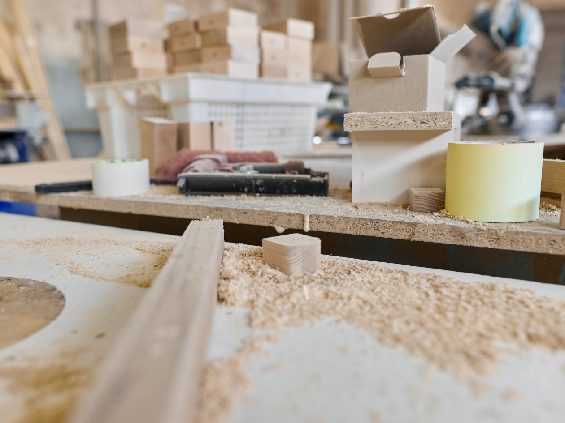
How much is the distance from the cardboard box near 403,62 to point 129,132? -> approx 76.0 cm
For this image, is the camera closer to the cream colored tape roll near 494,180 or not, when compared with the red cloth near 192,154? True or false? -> true
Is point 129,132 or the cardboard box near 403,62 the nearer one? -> Looks like the cardboard box near 403,62.
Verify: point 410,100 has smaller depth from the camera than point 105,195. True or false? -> true
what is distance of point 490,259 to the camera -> Its depth is about 73.3 cm.
